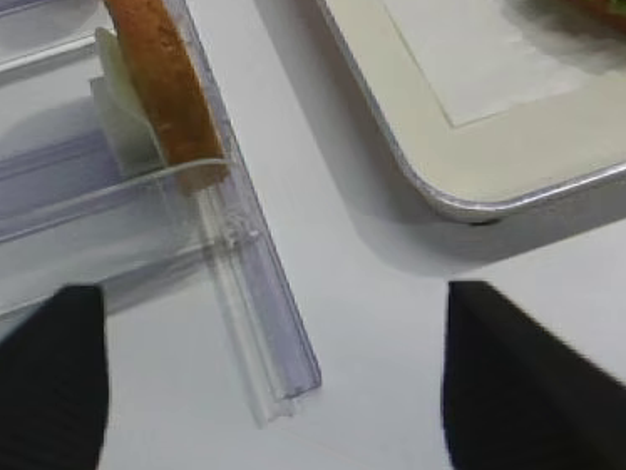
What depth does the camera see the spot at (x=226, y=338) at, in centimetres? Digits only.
29.8
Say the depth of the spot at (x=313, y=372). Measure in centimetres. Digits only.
29.1
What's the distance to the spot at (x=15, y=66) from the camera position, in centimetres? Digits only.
36.4
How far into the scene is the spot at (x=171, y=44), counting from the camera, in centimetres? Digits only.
24.8
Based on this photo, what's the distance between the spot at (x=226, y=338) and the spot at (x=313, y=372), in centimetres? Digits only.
3.4
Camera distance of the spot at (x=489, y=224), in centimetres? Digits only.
31.6
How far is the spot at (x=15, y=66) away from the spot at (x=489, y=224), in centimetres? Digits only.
22.1
